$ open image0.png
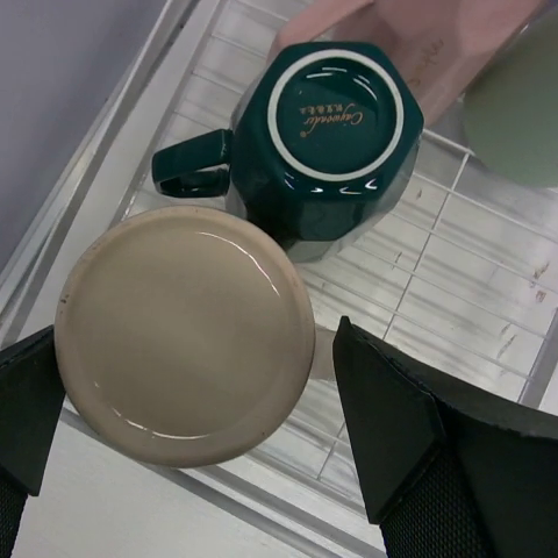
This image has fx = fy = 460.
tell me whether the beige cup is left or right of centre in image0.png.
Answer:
Left.
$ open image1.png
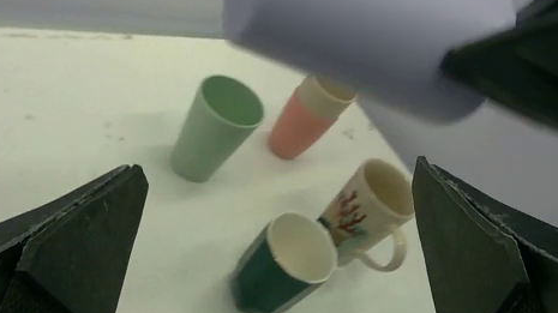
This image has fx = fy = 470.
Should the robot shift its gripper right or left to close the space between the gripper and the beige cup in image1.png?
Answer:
Right.
